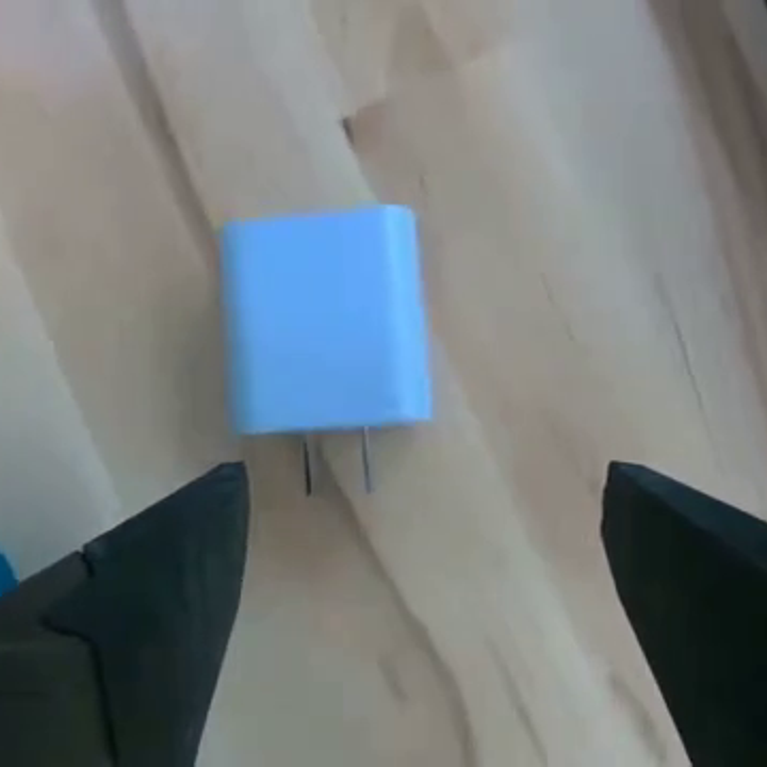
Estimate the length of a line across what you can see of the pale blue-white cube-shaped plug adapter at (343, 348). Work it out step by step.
Real span ≈ 4.0 cm
Opposite edges: (228, 357), (426, 343)
Span in the image = √((426 - 228)² + (357 - 343)²) = 198 px
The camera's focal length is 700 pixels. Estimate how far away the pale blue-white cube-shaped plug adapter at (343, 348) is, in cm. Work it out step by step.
Depth = focal length · real span / span in the image = 700 · 4.0 / 198 = 14.1 cm
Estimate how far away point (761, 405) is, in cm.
15.5
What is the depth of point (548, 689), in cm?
16.0
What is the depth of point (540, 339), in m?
0.161
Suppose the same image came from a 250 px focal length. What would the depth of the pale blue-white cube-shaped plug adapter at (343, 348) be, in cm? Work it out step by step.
Depth = focal length · real span / span in the image = 250 · 4.0 / 198 = 5.1 cm
